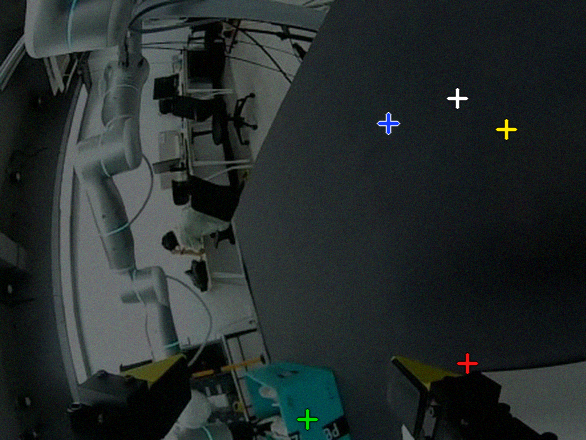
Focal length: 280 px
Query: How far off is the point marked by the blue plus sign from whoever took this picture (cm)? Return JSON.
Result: {"estimate_cm": 39.3}
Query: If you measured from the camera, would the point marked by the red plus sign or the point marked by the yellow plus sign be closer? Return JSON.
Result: {"estimate": "point marked by the yellow plus sign"}
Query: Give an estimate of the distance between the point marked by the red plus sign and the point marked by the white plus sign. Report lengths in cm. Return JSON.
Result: {"estimate_cm": 33.7}
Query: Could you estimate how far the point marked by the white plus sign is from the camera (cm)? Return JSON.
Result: {"estimate_cm": 27.8}
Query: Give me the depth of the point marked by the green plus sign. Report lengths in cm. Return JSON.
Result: {"estimate_cm": 53.9}
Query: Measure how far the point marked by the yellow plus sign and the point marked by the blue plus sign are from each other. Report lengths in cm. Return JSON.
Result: {"estimate_cm": 19.1}
